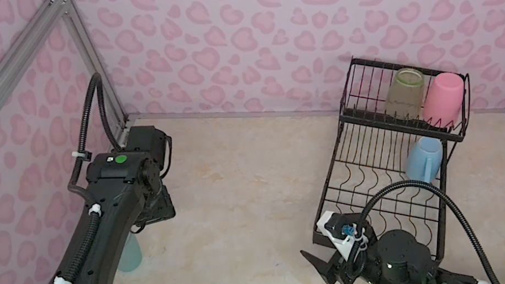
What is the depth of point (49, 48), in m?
0.939
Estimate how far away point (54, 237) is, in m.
0.956
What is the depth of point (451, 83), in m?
0.876
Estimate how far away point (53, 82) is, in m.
0.953
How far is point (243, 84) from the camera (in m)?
1.182
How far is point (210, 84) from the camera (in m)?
1.179
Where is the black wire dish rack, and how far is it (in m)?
(466, 83), 0.870 m
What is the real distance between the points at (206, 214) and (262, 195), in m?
0.145
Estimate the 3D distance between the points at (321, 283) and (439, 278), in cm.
33.7
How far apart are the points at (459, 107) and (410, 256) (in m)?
0.458
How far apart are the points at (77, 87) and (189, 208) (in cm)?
42.1
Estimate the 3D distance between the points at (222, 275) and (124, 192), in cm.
45.1
